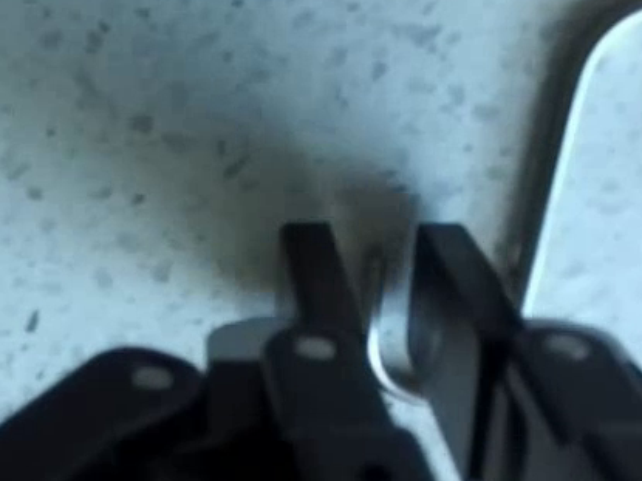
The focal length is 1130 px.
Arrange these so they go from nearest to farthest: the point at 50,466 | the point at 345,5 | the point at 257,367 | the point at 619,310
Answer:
the point at 50,466, the point at 257,367, the point at 345,5, the point at 619,310

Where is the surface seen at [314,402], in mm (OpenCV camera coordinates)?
(-1, 17, 118)

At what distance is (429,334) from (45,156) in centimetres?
6.2

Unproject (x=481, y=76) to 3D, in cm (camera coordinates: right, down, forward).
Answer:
(2.3, -2.4, 16.5)

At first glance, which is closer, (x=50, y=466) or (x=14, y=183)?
(x=50, y=466)

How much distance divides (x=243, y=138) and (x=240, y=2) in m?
0.020

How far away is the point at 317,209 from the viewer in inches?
6.73

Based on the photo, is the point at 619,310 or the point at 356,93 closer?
the point at 356,93

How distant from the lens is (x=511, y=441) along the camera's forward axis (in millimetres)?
139

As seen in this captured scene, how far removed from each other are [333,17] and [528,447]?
0.208 ft

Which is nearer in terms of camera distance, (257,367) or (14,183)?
(257,367)

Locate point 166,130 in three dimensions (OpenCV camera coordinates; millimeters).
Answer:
(-22, -16, 162)

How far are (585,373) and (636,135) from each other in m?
0.056

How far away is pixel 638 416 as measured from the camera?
12.0cm

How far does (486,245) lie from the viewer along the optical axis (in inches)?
7.03

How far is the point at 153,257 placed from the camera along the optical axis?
0.171m

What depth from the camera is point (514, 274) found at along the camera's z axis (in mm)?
181

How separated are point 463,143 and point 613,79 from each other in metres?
0.023

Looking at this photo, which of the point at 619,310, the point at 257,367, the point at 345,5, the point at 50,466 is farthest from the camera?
the point at 619,310

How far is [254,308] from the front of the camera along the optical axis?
177mm

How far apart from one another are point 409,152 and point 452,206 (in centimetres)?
1.2

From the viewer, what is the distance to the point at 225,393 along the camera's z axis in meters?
0.129

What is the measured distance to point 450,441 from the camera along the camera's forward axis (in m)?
0.159
